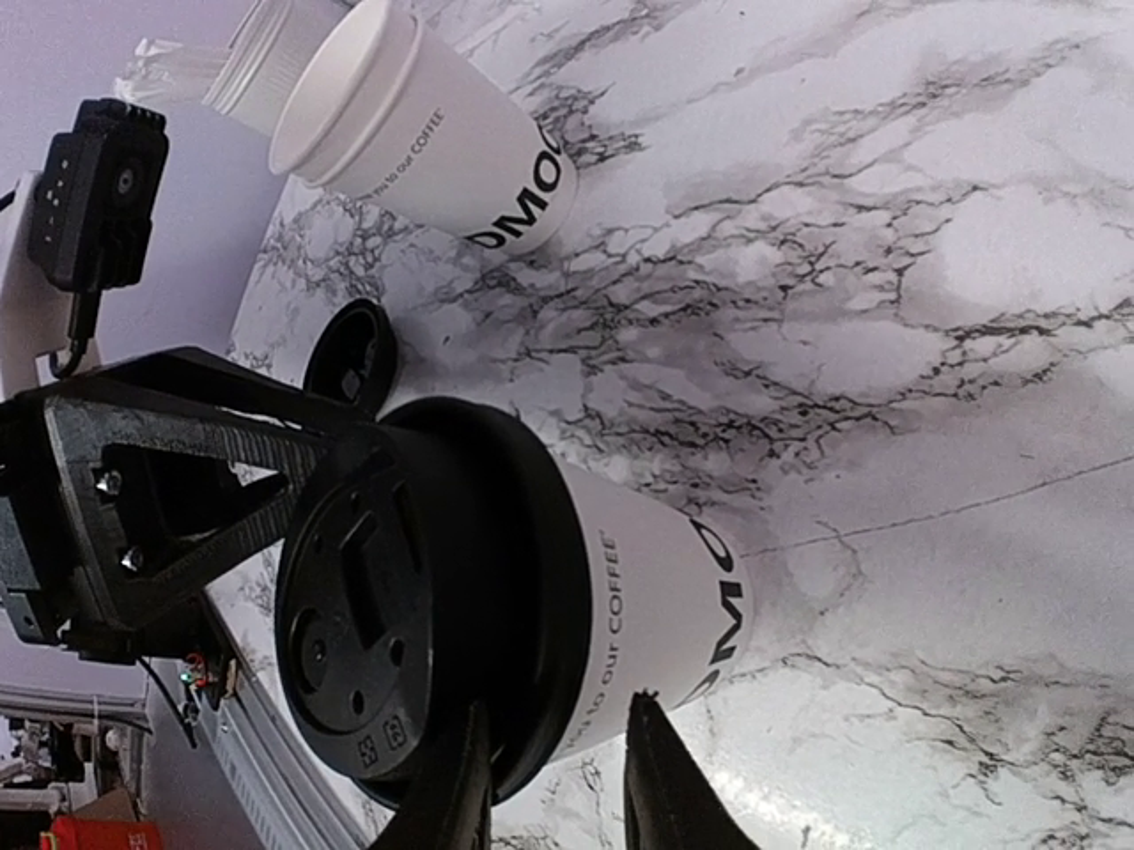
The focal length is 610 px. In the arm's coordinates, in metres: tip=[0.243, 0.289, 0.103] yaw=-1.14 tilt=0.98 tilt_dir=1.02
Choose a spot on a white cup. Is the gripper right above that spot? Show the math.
White cup: at (392, 123)
Where the gripper would land: (559, 729)
Offset right in the picture: about -0.079 m
Offset up in the picture: about 0.187 m
Picture right, in the arm's axes = (cos(yaw), sin(yaw)) = (cos(-1.14), sin(-1.14)) = (0.418, -0.909)
Picture up, in the arm's axes = (-sin(yaw), cos(yaw)) = (0.909, 0.418)
Move = offset right * picture right + offset up * picture up = -0.079 * (0.418, -0.909) + 0.187 * (0.909, 0.418) = (0.137, 0.150) m
Goal = tip + move = (0.243, 0.289) + (0.137, 0.150) = (0.380, 0.439) m
Length of the move = sqrt(0.137^2 + 0.150^2) = 0.203 m
Lined up (within 0.02 m)? 0.203 >= 0.02, so no
